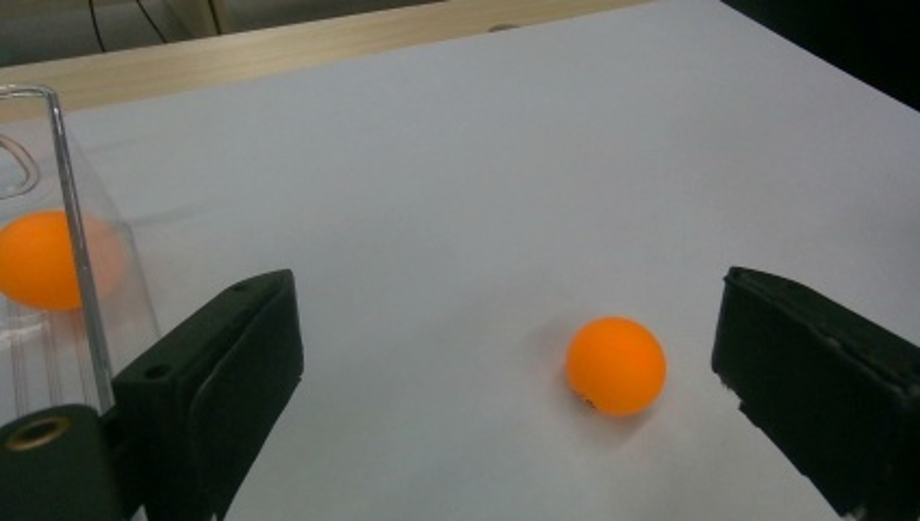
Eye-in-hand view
Looking through the camera, the ball seen at (615, 365) is about 0.181 m away.
Edge to edge, the ball seen at (615, 365) spans 0.039 m.
